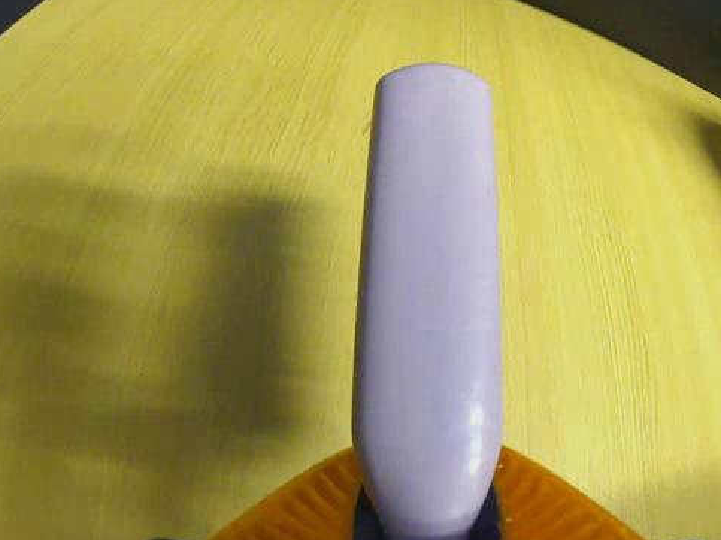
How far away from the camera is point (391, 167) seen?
12.3 cm

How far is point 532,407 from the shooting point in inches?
11.20

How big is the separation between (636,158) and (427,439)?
0.488m

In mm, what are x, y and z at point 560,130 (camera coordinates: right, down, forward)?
(202, -161, 437)

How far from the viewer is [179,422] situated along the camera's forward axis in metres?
0.232

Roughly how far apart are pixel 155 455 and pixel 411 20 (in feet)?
1.726

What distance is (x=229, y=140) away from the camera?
0.328 meters

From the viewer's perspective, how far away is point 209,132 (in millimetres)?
327

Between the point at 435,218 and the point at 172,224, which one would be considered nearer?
the point at 435,218

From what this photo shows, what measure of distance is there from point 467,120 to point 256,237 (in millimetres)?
197

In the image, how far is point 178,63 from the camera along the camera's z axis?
35.5 cm

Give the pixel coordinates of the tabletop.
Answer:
(94, 282)

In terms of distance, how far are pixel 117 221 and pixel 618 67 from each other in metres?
0.667

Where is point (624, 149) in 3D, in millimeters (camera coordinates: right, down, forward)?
(290, -148, 454)

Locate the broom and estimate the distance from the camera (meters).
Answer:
(430,282), 0.112 meters

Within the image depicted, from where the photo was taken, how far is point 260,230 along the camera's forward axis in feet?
0.981

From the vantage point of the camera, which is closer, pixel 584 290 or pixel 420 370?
pixel 420 370

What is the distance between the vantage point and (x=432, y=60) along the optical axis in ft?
1.441

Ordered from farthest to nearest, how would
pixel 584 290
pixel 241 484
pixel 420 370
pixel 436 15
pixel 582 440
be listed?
pixel 436 15
pixel 584 290
pixel 582 440
pixel 241 484
pixel 420 370
